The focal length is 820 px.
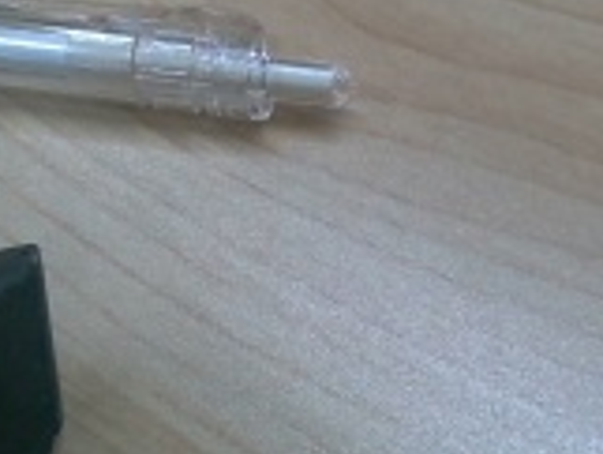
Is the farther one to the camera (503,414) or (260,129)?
(260,129)

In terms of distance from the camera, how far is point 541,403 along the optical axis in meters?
0.095

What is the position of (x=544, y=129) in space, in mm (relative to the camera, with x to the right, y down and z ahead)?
(34, -14, 111)

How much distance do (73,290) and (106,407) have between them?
0.016 m

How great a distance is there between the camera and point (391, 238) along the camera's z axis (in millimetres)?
106

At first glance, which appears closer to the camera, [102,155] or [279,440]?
[279,440]

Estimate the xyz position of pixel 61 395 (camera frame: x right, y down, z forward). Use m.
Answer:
(-0.029, 0.020, 0.101)

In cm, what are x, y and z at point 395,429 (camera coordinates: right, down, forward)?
(1.1, 2.4, 9.5)

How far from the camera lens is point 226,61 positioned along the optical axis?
110 mm

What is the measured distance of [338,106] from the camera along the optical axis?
111 millimetres

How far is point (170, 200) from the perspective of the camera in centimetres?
11.2

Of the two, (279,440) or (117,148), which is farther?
(117,148)

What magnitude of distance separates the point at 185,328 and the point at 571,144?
57 millimetres

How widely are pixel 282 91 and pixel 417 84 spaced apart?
2.0 cm

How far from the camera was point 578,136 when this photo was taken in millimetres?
110

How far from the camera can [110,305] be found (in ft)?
0.347

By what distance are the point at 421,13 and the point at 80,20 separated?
4.9 centimetres

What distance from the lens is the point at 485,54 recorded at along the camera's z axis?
118 millimetres

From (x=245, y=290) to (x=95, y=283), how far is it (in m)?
0.019

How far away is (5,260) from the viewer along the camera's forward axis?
0.080m

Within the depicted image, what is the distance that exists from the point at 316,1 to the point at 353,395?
0.061m
